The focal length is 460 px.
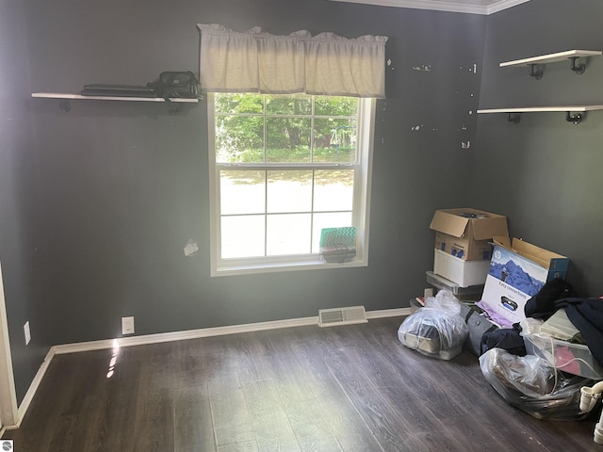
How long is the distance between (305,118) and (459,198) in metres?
1.45

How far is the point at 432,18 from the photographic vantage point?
11.2 ft

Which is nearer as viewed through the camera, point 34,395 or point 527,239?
point 34,395

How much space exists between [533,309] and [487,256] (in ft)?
2.48

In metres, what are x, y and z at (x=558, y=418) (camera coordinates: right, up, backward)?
(1.39, -1.04, -2.47)

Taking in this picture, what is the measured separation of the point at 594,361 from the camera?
2355 mm

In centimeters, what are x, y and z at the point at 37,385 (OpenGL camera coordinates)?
(-155, -94, -269)

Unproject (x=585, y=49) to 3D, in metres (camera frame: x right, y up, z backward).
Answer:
(1.70, 1.06, -2.74)

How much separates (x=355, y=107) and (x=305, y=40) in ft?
2.09

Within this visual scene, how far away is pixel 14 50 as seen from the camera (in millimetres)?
2529

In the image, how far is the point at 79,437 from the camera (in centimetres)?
227

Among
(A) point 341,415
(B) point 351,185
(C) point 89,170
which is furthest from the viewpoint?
(B) point 351,185

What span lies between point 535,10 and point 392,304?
2381mm

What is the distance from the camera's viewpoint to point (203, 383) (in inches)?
109

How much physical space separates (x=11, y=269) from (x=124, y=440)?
1.07 m

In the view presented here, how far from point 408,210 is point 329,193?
2.20 feet

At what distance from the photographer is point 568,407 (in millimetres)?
2430

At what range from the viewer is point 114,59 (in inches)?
113

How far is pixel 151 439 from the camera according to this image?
2273 mm

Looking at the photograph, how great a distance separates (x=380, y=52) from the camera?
329 centimetres

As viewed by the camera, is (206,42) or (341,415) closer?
(341,415)

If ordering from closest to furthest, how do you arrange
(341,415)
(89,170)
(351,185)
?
(341,415), (89,170), (351,185)

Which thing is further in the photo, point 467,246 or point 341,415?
point 467,246
